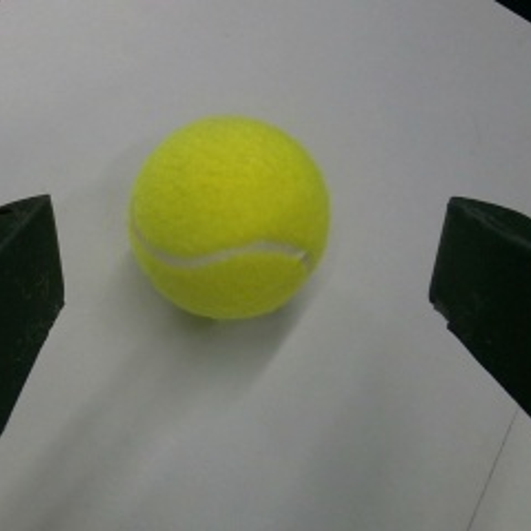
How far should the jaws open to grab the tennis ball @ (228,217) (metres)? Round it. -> Best guess: 0.06 metres.
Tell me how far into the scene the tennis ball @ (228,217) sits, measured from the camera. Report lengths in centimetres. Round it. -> About 13 centimetres from the camera.
